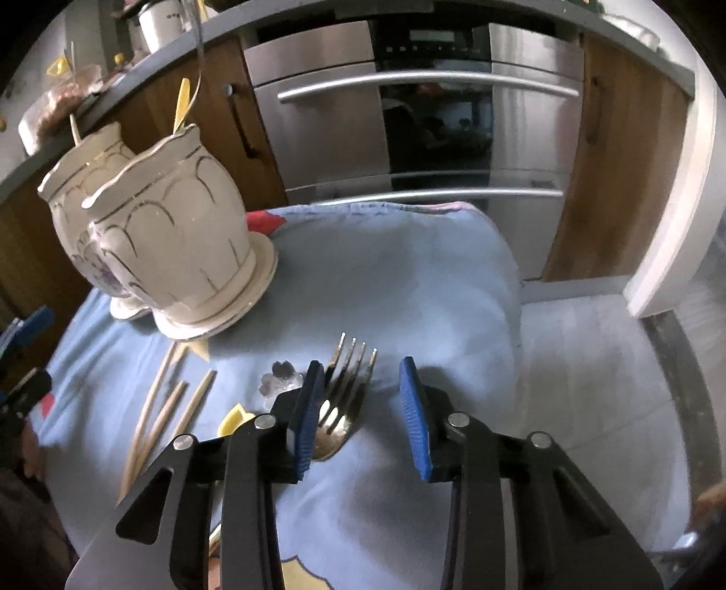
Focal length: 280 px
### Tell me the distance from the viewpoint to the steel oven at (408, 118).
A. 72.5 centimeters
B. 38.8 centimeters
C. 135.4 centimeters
B.

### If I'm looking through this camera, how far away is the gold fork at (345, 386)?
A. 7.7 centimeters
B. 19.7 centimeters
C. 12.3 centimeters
C.

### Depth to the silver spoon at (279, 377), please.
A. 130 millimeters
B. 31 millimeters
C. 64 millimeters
A.

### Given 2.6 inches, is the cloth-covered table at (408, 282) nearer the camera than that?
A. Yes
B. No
B.

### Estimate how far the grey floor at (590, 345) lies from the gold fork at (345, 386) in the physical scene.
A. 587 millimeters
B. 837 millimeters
B.

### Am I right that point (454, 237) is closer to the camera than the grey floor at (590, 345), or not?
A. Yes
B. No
A.

